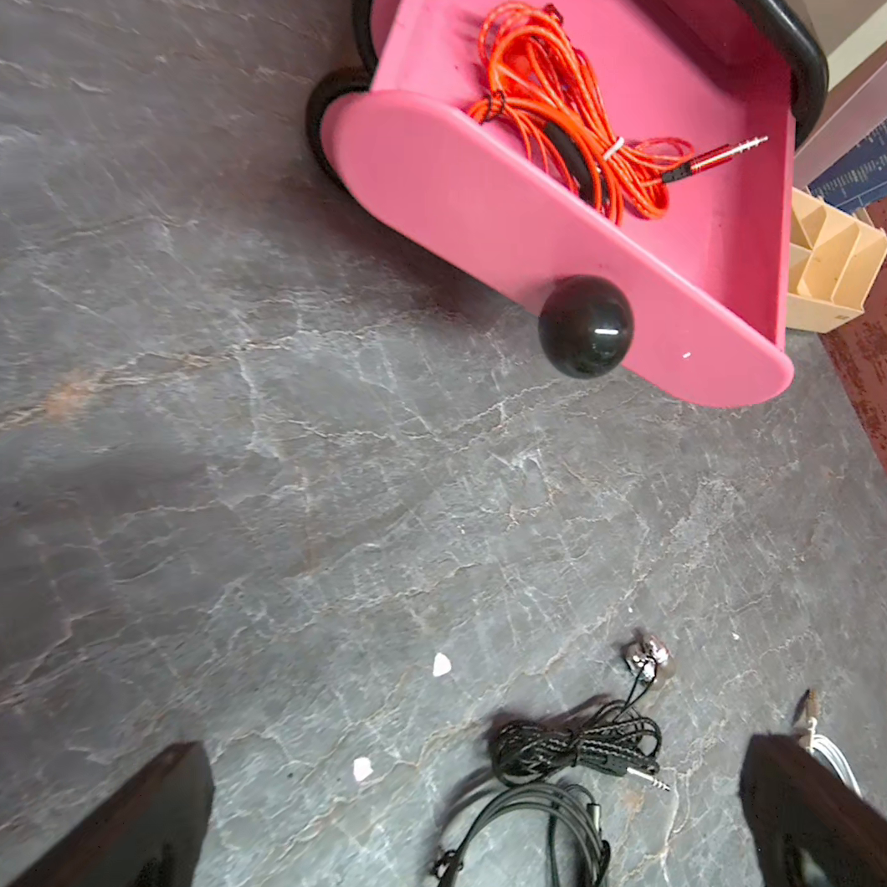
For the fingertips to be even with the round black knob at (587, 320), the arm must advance 4.2 inches.
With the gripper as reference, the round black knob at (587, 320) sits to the right.
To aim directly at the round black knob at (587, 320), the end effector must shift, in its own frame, up.
